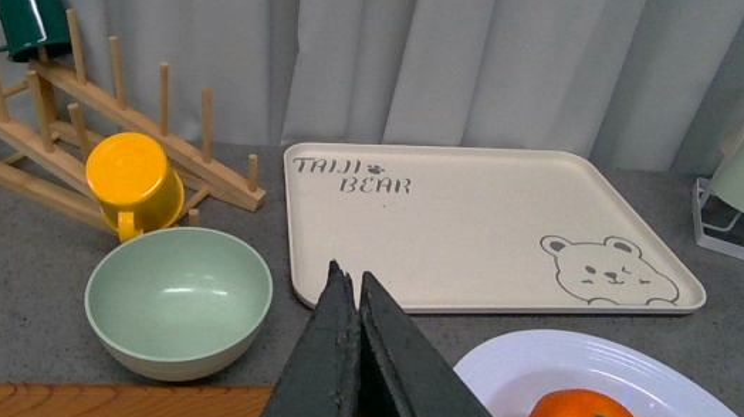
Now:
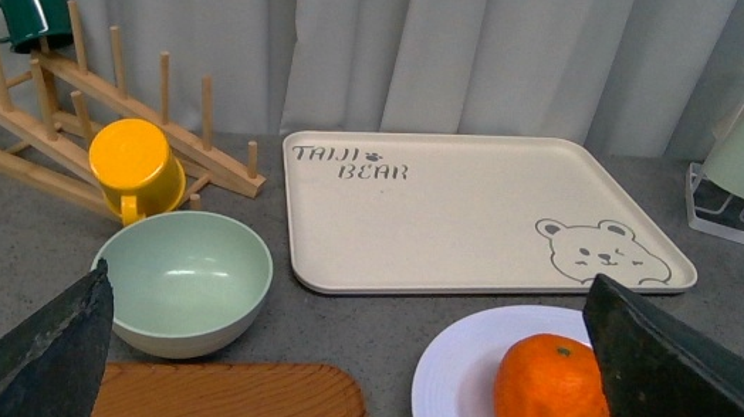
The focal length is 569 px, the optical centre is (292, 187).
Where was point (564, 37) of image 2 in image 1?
[570, 50]
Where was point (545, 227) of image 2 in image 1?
[550, 244]
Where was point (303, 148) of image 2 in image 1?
[304, 160]
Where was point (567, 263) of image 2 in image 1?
[572, 281]
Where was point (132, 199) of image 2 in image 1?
[130, 214]
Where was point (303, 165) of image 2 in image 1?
[304, 177]
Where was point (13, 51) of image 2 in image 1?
[11, 60]
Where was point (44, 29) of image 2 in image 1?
[43, 38]
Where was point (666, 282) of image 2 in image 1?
[674, 303]
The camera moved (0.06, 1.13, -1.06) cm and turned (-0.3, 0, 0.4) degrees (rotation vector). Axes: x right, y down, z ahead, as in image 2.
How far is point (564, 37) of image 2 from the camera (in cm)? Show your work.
In image 1: (570, 50)
Lens distortion: small
Without the rotation = (570, 50) rotated by (0.3, 0, -0.4) degrees = (569, 45)
Disparity in y = 45 − 37 = 8 px, too small to triangulate
Depth ≈ 65.4 cm
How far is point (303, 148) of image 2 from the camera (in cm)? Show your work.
In image 1: (304, 160)
Lens distortion: small
Without the rotation = (304, 160) rotated by (0.3, 0, -0.4) degrees = (304, 157)
Disparity in y = 157 − 148 = 9 px, too small to triangulate
Depth ≈ 71.0 cm
